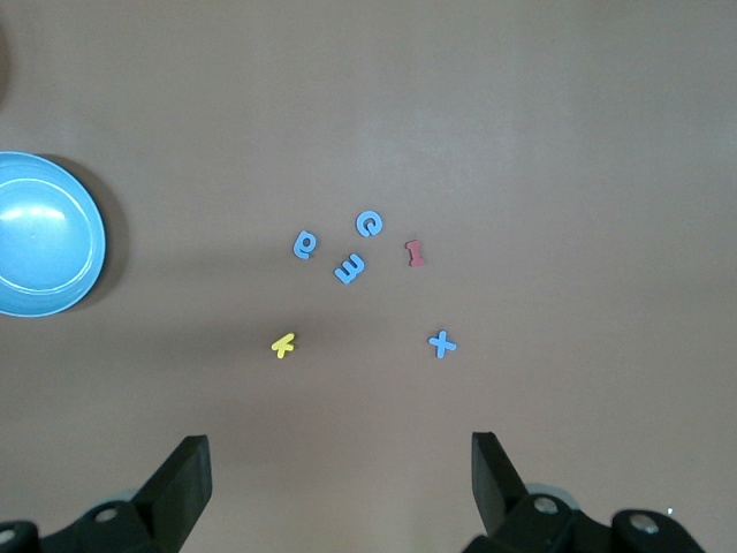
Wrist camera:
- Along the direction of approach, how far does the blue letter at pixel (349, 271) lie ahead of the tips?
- 41.0 centimeters
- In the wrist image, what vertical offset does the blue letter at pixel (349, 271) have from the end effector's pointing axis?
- up 2.1 centimeters
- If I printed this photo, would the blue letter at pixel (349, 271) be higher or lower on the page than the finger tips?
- higher
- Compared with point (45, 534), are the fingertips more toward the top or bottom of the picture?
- top
